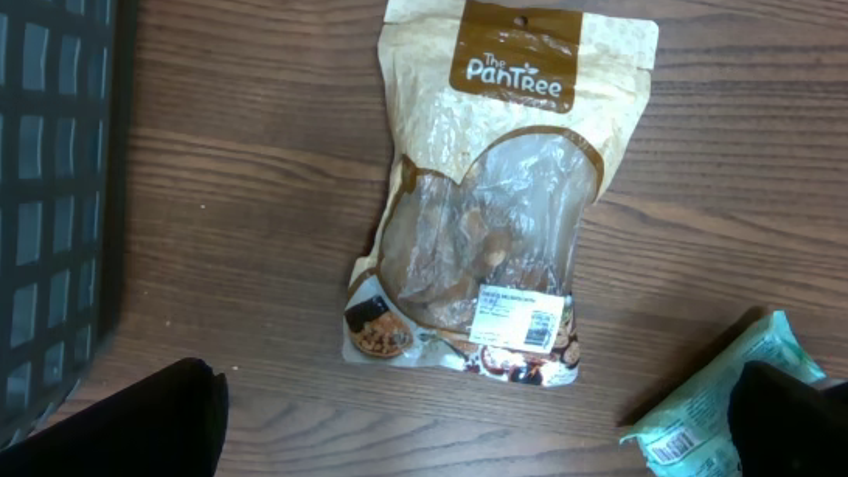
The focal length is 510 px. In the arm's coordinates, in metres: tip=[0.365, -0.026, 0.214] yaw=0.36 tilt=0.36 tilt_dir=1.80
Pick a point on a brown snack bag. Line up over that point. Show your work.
Brown snack bag: at (516, 83)
Spot straight below the gripper: (446, 236)
Gap right in the picture: about 0.038 m
Gap up in the picture: about 0.086 m
Picture right, in the arm's axes = (cos(yaw), sin(yaw)) = (cos(0.36), sin(0.36)) = (0.936, 0.352)
Picture up, in the arm's axes = (-sin(yaw), cos(yaw)) = (-0.352, 0.936)
Move = gap right * picture right + gap up * picture up = 0.038 * (0.936, 0.352) + 0.086 * (-0.352, 0.936) = (0.005, 0.094) m
New position = tip + move = (0.365, -0.026) + (0.005, 0.094) = (0.370, 0.068) m
Distance to move = sqrt(0.005^2 + 0.094^2) = 0.094 m
Lined up before moving (within 0.02 m)? 0.094 >= 0.02, so no
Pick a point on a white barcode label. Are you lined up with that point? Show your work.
White barcode label: at (671, 448)
Spot straight below the gripper: (446, 236)
Gap right in the picture: about 0.142 m
Gap up in the picture: about -0.134 m
Picture right, in the arm's axes = (cos(yaw), sin(yaw)) = (cos(0.36), sin(0.36)) = (0.936, 0.352)
Picture up, in the arm's axes = (-sin(yaw), cos(yaw)) = (-0.352, 0.936)
Move = gap right * picture right + gap up * picture up = 0.142 * (0.936, 0.352) + (-0.134) * (-0.352, 0.936) = (0.180, -0.075) m
New position = tip + move = (0.365, -0.026) + (0.180, -0.075) = (0.545, -0.101) m
Distance to move = sqrt(0.180^2 + (-0.075)^2) = 0.195 m
Lined up (within 0.02 m)? 0.195 >= 0.02, so no
